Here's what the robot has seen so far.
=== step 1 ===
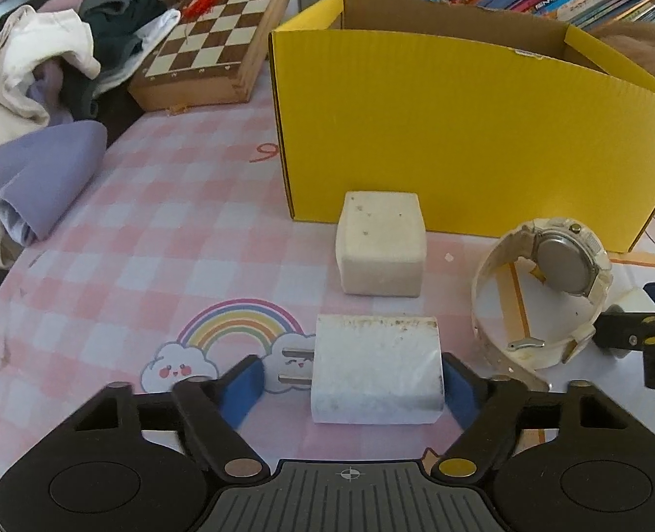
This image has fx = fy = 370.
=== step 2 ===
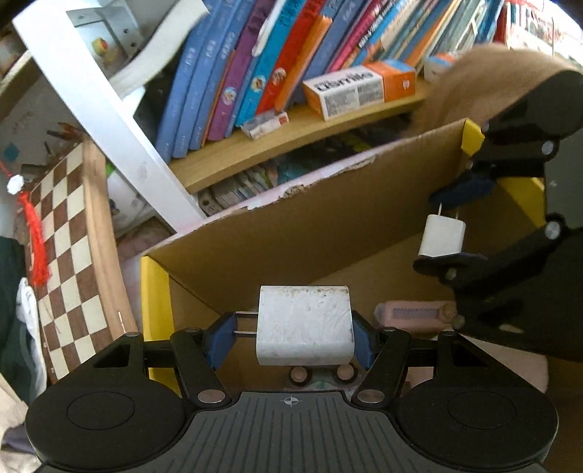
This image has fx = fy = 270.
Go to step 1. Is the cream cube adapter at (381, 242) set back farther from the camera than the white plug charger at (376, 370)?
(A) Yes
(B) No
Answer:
A
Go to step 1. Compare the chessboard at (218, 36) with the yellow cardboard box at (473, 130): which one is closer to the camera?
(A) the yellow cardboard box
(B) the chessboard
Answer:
A
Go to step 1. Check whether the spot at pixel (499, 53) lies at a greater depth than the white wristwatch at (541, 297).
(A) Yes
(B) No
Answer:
B
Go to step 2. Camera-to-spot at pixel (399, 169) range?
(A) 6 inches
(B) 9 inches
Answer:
A
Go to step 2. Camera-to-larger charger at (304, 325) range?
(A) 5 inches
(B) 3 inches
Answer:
A
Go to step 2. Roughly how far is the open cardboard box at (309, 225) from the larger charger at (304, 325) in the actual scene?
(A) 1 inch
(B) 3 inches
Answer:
B
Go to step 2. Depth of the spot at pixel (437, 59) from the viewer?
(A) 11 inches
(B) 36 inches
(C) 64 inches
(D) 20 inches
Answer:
A
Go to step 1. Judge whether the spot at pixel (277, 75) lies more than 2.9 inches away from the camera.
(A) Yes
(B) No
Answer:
A
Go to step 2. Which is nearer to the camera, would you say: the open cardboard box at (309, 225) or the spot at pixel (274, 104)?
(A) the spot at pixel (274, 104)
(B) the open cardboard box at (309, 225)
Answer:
B
